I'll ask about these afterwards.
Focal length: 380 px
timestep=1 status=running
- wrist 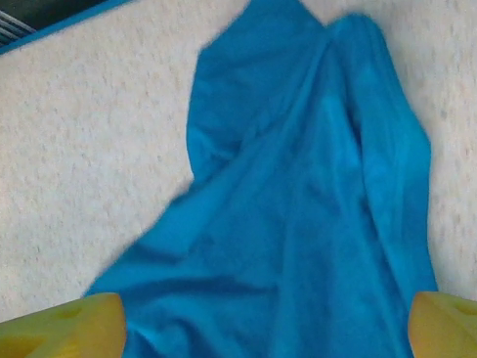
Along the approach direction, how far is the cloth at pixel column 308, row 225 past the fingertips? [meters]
0.173 m

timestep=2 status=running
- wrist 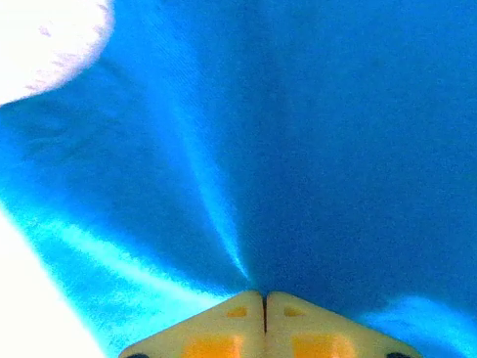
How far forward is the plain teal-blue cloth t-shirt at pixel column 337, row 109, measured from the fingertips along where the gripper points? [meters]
0.038 m

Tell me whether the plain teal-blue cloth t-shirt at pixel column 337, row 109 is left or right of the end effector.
right

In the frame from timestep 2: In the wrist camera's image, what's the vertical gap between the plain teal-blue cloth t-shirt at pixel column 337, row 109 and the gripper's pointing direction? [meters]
0.039 m up

